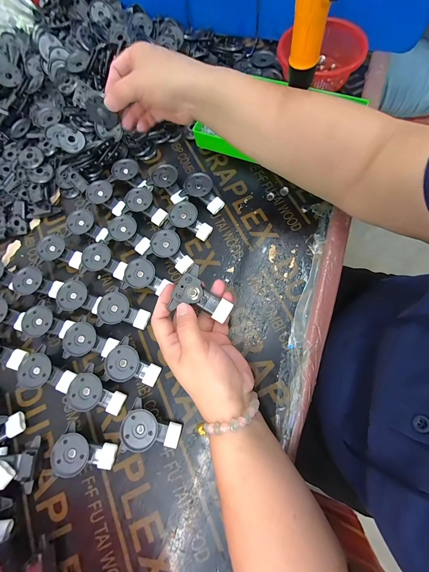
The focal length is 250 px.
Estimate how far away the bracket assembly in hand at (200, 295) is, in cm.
28.0
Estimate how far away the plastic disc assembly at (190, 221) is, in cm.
38.2
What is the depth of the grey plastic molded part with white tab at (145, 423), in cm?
29.7
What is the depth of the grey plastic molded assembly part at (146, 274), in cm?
36.3
